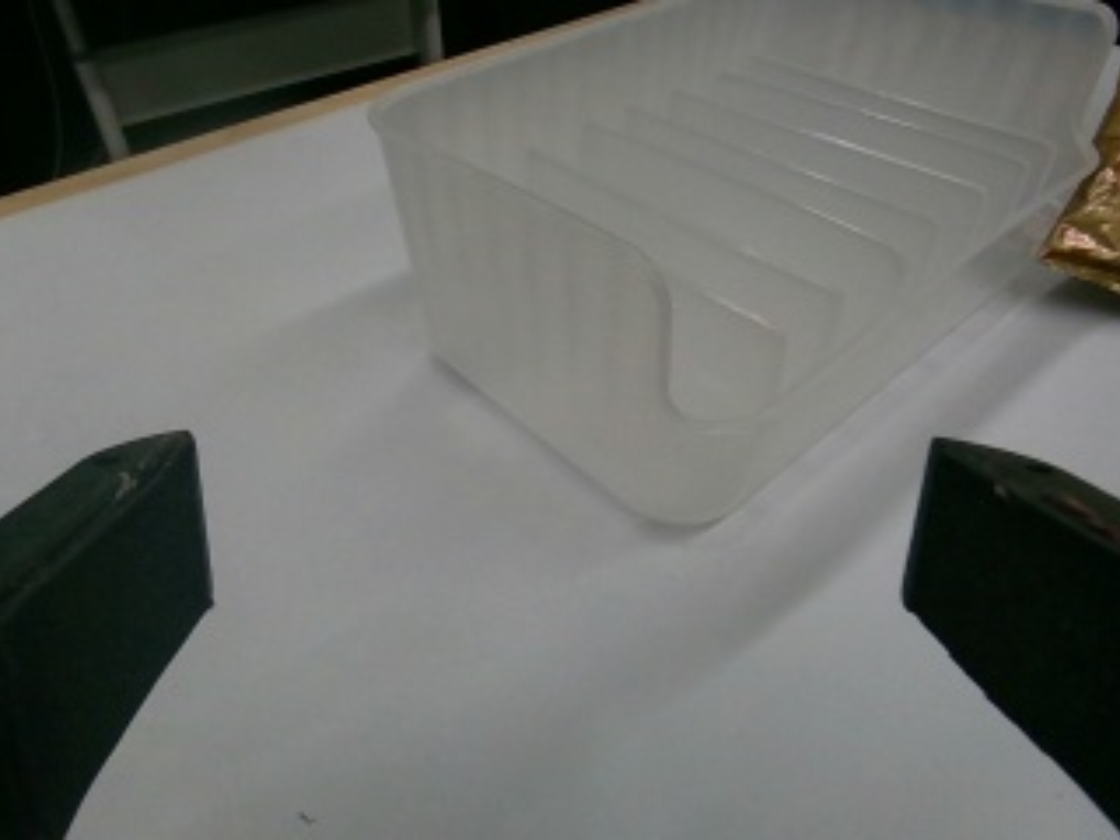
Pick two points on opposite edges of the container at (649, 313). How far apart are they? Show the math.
Physical span ≈ 24.8 cm
Edge pixels: (432, 345), (1082, 125)
Span in pixels = sqrt((1082 - 432)^2 + (345 - 125)^2) = 686 px
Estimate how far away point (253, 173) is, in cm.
40.9
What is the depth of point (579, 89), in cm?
28.1
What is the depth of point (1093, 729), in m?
0.071
